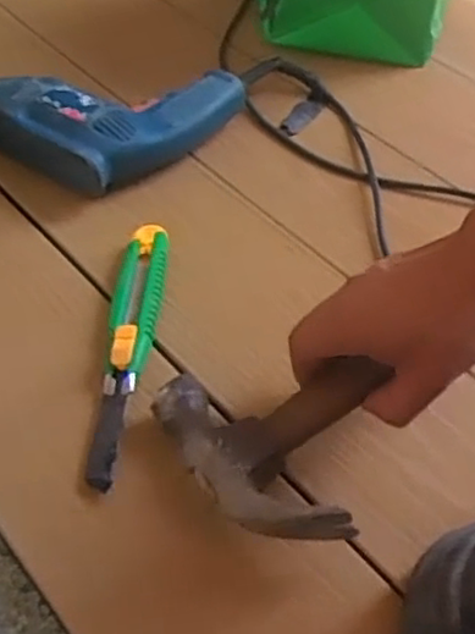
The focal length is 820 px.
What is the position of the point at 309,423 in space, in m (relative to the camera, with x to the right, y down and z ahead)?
(0.043, 0.062, 0.489)

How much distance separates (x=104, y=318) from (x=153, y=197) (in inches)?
5.32

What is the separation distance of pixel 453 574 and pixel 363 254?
11.77 inches

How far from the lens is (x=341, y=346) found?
464 mm

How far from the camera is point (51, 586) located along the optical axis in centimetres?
48.3

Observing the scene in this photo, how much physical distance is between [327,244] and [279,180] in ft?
0.280

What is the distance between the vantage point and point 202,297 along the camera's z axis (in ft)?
2.019

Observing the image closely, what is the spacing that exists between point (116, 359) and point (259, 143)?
10.83 inches

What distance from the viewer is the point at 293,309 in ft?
2.018

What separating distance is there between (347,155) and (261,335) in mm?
214

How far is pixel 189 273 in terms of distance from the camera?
2.060 feet

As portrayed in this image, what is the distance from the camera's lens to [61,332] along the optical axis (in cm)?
57.5

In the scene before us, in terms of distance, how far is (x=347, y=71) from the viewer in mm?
816

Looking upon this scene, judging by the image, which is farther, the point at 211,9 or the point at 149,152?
the point at 211,9

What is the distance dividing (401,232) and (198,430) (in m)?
0.266

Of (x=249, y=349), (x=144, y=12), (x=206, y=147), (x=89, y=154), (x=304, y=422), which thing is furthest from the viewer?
(x=144, y=12)

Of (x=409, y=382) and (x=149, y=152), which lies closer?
(x=409, y=382)

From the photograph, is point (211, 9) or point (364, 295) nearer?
point (364, 295)

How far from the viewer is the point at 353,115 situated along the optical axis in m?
0.767

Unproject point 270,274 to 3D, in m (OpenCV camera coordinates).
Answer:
(0.026, -0.034, 0.637)

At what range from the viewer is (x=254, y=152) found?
72.3 centimetres

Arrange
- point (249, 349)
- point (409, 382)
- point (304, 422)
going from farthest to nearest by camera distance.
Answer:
point (249, 349) > point (304, 422) > point (409, 382)

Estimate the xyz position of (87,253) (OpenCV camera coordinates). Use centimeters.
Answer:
(-11.7, -5.0, 64.8)
